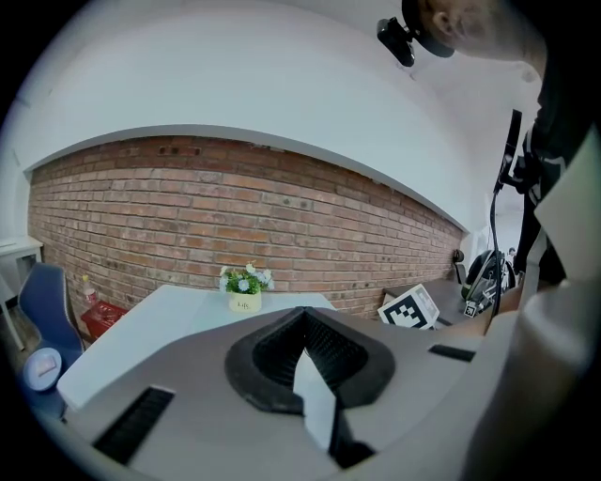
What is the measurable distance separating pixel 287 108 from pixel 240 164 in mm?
312

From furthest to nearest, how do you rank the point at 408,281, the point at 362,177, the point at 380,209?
the point at 408,281
the point at 380,209
the point at 362,177

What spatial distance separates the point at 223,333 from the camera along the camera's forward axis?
69mm

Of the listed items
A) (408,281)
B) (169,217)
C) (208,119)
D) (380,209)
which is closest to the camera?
(208,119)

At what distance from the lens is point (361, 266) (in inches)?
31.53

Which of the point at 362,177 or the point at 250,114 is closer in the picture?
the point at 250,114

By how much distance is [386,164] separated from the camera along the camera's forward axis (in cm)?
61.8

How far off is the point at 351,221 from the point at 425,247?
2.923ft

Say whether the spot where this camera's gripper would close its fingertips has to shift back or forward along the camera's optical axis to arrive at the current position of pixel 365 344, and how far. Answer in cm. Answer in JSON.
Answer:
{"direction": "back", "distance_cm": 5.3}

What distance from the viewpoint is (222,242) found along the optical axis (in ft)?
1.88

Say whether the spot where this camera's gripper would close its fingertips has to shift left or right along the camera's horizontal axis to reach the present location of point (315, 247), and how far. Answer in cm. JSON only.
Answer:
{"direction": "right", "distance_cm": 7.2}

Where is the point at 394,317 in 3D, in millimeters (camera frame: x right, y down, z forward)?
(147, 121, 179)

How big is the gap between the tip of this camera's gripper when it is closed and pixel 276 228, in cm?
54.8

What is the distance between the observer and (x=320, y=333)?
0.09m

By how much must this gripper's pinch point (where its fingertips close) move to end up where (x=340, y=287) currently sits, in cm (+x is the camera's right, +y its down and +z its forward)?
(22.4, 22.8, 66.4)

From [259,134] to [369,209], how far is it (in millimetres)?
683

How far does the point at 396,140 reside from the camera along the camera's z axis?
63.0 centimetres

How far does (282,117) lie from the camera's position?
455 millimetres

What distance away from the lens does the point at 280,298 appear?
2.052 feet

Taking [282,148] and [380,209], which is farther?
[380,209]

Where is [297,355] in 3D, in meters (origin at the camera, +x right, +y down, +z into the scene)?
(-0.002, 0.091, 0.092)

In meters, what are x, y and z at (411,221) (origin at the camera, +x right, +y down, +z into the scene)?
(0.851, -0.136, 0.912)

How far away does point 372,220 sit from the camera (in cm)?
79.0

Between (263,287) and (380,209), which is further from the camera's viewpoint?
(380,209)

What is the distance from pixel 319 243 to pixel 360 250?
0.870 ft

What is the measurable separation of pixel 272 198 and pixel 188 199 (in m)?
0.38

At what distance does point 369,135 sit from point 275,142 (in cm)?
46.7
